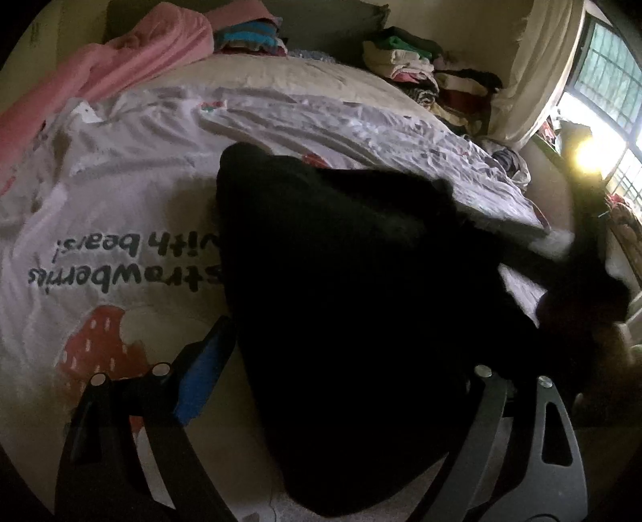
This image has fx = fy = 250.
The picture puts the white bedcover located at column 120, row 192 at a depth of seventeen centimetres.
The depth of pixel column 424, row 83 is one hundred seventeen centimetres.
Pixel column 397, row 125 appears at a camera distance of forty-seven centimetres.
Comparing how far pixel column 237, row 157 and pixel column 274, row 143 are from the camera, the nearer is pixel column 237, row 157.
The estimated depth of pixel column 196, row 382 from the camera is seven centimetres.
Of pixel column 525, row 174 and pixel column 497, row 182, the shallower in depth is pixel column 497, row 182.
